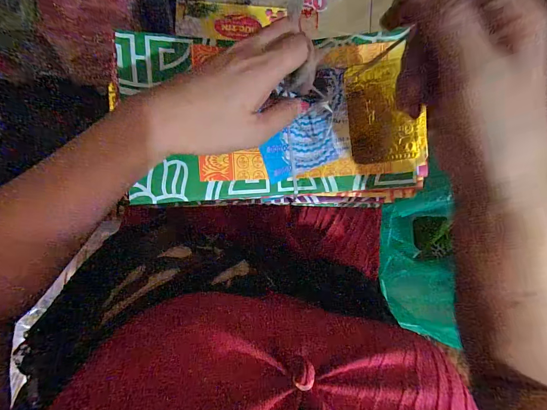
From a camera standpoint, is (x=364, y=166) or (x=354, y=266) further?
(x=354, y=266)

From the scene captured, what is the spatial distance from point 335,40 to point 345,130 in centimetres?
8.6

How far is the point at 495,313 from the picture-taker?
231mm

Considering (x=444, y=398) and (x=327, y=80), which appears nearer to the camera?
(x=444, y=398)

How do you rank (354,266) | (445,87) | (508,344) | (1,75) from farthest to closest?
(1,75) > (354,266) > (508,344) > (445,87)

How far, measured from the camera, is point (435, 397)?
0.560 ft

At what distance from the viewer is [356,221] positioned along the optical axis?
14.58 inches

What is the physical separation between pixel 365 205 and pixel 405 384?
0.22 metres

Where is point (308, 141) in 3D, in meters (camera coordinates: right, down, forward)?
(0.035, -0.063, 0.292)

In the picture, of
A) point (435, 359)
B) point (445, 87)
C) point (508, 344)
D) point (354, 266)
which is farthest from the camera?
point (354, 266)

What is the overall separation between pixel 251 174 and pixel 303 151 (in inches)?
2.28

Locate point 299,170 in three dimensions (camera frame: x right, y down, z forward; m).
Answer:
(0.026, -0.034, 0.295)

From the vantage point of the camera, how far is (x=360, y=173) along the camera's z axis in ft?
0.95

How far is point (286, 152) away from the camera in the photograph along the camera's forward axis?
29.1 cm

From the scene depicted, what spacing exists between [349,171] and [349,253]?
12.5cm

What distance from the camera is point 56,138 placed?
0.60 metres

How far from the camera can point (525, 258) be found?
0.20 meters

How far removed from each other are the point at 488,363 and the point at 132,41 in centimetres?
40.9

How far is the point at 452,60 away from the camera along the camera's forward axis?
0.15 meters

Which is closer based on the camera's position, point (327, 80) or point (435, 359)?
point (435, 359)

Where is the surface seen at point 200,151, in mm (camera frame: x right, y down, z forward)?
(-52, -38, 210)

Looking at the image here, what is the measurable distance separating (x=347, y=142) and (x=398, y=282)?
9.40 inches

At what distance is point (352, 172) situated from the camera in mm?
290
